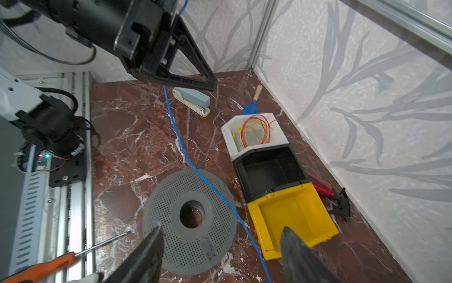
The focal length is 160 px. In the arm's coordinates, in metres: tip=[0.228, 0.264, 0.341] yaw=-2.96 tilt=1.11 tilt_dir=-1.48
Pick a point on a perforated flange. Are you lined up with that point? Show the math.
Perforated flange: pixel (196, 247)
Where the gripper would land if it went straight down: (192, 257)
Gap right in the picture ≈ 0.007 m
Gap up in the picture ≈ 0.015 m
Picture right, in the arm's axes = (cos(yaw), sin(yaw)) = (cos(-2.96), sin(-2.96)) = (-0.984, -0.181)
Picture up, in the arm's axes = (-sin(yaw), cos(yaw)) = (0.181, -0.984)
Move = gap right × picture right + gap up × picture up = 0.007 × (-0.984, -0.181) + 0.015 × (0.181, -0.984) = (-0.004, -0.016) m
Target = tip + move = (0.228, 0.264) + (-0.004, -0.016) = (0.224, 0.248) m
Length of the move = √((-0.004)² + (-0.016)²) = 0.016 m
Lined up (within 0.02 m)? 0.016 < 0.02, so yes
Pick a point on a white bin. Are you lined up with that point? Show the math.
White bin: pixel (236, 149)
Where the gripper would land if it went straight down: (192, 257)
Gap right in the picture ≈ 0.109 m
Gap up in the picture ≈ 0.256 m
Picture right, in the arm's axes = (cos(yaw), sin(yaw)) = (cos(-2.96), sin(-2.96)) = (-0.984, -0.181)
Picture up, in the arm's axes = (-sin(yaw), cos(yaw)) = (0.181, -0.984)
Move = gap right × picture right + gap up × picture up = 0.109 × (-0.984, -0.181) + 0.256 × (0.181, -0.984) = (-0.061, -0.272) m
Target = tip + move = (0.228, 0.264) + (-0.061, -0.272) = (0.167, -0.008) m
Length of the move = √((-0.061)² + (-0.272)²) = 0.279 m
Lined up (within 0.02 m)? 0.279 ≥ 0.02, so no
